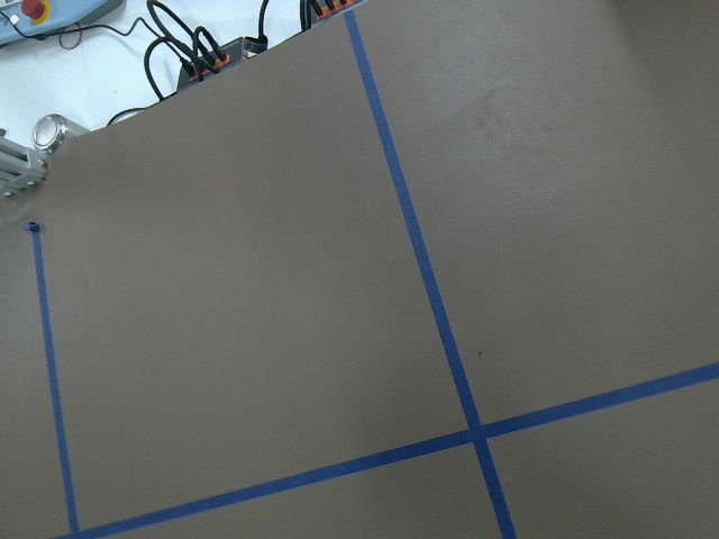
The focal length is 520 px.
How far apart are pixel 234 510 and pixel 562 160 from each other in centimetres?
40.4

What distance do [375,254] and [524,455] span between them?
7.77 inches

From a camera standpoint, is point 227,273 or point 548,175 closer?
point 548,175

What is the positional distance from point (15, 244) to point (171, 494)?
0.337 m

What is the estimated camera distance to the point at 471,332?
0.415 meters

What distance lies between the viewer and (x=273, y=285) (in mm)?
476

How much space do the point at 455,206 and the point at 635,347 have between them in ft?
0.568

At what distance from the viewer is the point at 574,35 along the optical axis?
16.93 inches

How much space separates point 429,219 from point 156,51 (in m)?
0.487

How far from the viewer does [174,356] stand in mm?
495

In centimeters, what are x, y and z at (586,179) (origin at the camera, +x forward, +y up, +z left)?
(40.8, 7.0, -17.7)

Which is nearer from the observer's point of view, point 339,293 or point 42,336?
point 339,293

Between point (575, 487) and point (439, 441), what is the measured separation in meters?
0.101

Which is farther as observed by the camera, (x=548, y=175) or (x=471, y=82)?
(x=471, y=82)

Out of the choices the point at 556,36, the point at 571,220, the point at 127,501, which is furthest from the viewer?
the point at 127,501

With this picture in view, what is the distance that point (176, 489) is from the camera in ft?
1.544

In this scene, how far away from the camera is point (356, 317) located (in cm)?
44.6

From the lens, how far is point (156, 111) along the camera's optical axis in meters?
0.553

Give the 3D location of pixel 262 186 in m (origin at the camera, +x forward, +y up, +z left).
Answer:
(0.497, 0.077, 0.094)

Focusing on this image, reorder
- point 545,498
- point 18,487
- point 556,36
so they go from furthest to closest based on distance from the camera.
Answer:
point 18,487
point 556,36
point 545,498

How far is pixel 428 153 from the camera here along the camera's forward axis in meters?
0.451

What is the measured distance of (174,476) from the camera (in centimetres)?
47.3

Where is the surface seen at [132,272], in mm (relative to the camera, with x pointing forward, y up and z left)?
(527, -5, 232)
